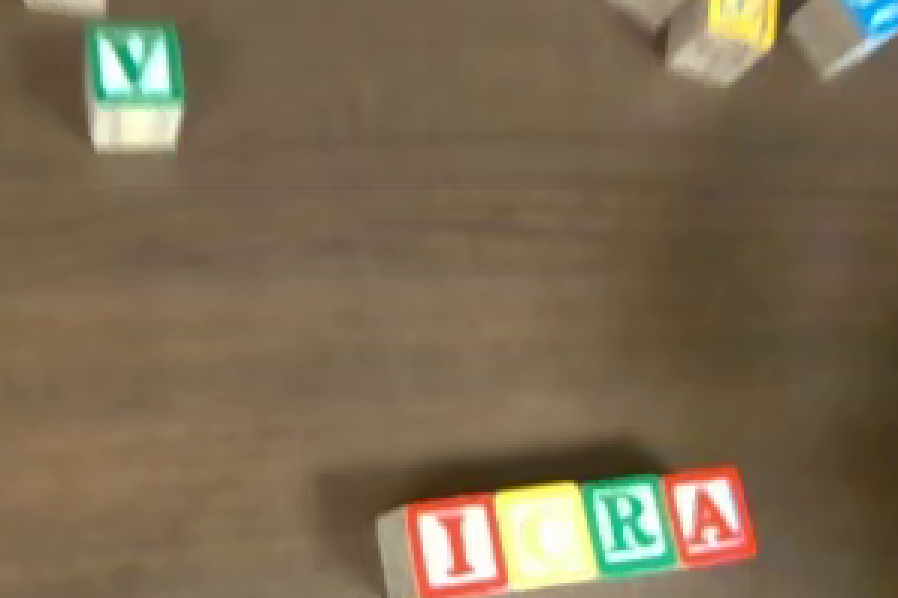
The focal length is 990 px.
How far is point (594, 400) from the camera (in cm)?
36.2
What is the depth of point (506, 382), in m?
0.355
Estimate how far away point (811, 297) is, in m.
0.401
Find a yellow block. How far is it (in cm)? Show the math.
Pixel: (539, 511)
Endpoints: (537, 488), (554, 584)
Size in pixels = √((554 - 537)² + (584 - 488)²) = 97 px
Physical size ≈ 3.0 cm
Depth = focal length × physical size / size in pixels = 990 × 3.0 / 97 = 30.6 cm
